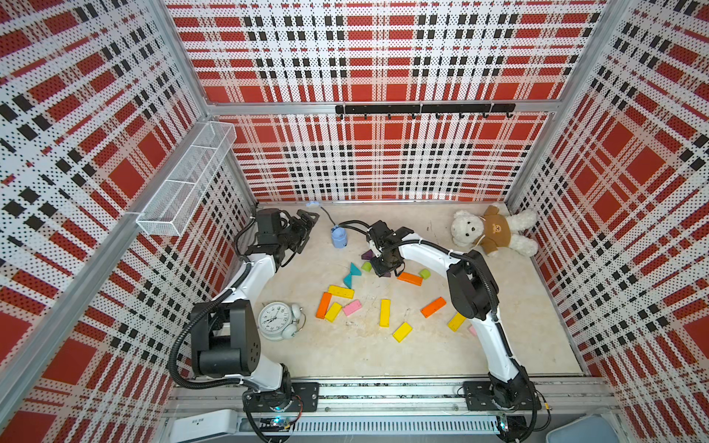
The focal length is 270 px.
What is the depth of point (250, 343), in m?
0.46
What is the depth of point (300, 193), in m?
1.25
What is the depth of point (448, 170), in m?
1.17
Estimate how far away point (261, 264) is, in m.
0.59
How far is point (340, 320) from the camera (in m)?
0.90
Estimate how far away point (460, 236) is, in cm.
105.8
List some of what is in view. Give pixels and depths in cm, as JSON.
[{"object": "orange block", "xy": [429, 309], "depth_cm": 90.8}, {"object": "yellow block", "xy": [335, 309], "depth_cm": 90.9}, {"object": "yellow upright block", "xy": [385, 320], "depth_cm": 88.2}, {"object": "white teddy bear brown hoodie", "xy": [469, 230], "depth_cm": 102.9}, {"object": "white twin-bell alarm clock", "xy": [280, 322], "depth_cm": 84.7}, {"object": "orange block", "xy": [325, 299], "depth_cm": 93.5}]
